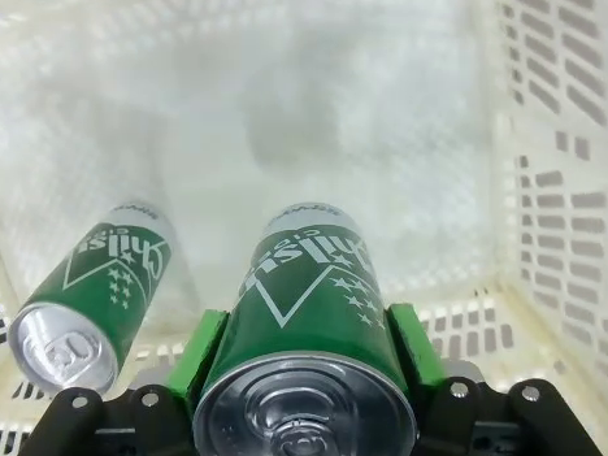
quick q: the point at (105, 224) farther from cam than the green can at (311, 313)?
Yes.

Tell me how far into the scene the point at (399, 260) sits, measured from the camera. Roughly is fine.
12 inches.

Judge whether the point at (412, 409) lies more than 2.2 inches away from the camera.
Yes.

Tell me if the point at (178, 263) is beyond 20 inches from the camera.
No.

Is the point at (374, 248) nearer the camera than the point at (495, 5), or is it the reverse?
The point at (495, 5).

